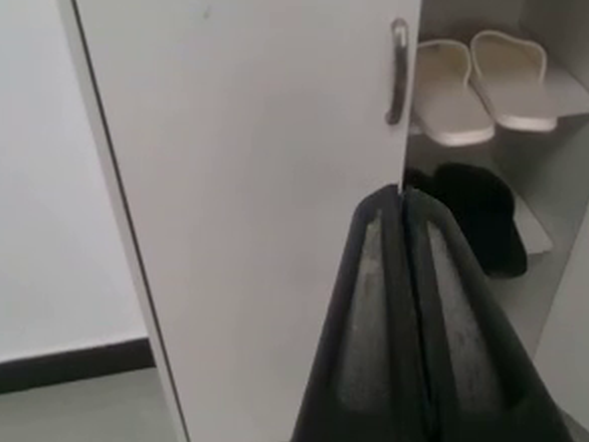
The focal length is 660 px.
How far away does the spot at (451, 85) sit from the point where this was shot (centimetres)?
65.4

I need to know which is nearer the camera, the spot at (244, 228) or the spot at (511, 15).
spot at (244, 228)

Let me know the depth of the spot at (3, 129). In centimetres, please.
77.4

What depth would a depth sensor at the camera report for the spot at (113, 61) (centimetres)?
45.3

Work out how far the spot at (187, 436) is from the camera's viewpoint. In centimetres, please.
76.3

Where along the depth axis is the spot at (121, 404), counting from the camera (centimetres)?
103.5

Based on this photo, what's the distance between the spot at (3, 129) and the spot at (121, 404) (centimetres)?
47.2

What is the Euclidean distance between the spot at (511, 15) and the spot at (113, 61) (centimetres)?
55.0

